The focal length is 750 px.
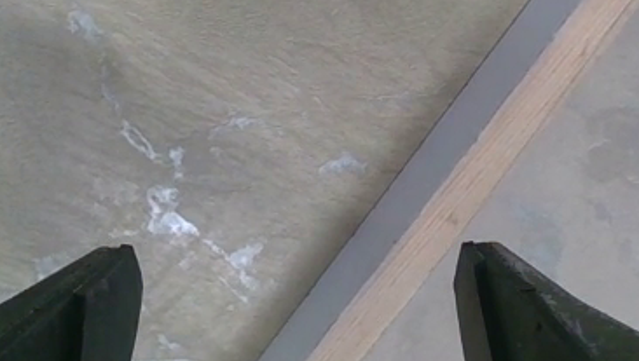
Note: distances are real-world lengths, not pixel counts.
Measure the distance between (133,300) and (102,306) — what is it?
20 millimetres

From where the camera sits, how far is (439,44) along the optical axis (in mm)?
197

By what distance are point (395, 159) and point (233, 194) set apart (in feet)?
0.150

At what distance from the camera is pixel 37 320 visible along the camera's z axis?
102mm

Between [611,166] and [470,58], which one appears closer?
[470,58]

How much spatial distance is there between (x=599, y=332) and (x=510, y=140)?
4.80 inches

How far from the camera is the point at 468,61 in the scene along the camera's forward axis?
0.659 feet

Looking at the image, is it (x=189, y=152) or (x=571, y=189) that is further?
(x=571, y=189)

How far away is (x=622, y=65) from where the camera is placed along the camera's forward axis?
21.2 centimetres

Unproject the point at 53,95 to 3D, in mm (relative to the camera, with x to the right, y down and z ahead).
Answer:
(-64, -21, 181)

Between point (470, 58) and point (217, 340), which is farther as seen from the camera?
point (217, 340)

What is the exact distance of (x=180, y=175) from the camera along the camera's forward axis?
0.197 m

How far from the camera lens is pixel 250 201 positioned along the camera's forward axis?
205 millimetres

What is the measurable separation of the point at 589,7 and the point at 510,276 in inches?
4.35

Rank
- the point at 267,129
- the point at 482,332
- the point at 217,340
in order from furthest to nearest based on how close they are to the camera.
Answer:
the point at 217,340, the point at 267,129, the point at 482,332

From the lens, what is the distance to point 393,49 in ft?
0.640

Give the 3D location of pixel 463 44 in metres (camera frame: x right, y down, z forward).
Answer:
(0.039, -0.037, 0.199)

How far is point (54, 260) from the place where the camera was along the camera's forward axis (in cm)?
20.0

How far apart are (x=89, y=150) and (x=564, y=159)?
0.134 meters

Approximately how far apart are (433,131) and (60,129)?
0.098 metres

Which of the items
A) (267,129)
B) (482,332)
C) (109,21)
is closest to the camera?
(482,332)

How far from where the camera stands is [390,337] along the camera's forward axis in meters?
0.234

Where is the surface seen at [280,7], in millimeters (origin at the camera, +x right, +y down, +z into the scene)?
(-10, -43, 184)
